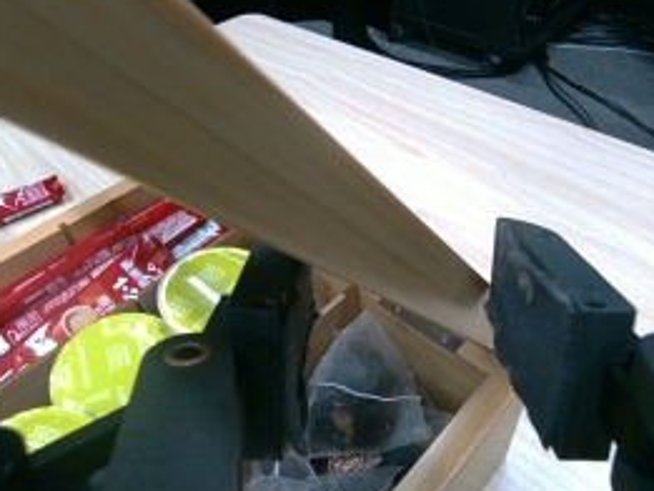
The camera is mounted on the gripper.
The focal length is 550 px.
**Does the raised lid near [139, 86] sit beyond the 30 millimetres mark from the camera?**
Yes.

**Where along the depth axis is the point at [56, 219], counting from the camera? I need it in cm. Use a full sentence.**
The range from the camera to the point at [56, 219] is 29 centimetres.

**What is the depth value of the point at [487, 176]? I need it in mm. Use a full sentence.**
The point at [487, 176] has a depth from the camera of 401 millimetres.

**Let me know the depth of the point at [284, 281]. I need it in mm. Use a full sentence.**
Looking through the camera, the point at [284, 281] is about 79 millimetres away.

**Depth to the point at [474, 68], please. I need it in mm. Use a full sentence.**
In camera coordinates, the point at [474, 68] has a depth of 1725 millimetres.

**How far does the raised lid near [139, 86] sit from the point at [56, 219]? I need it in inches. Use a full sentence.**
The point at [56, 219] and the raised lid near [139, 86] sit about 11 inches from each other.

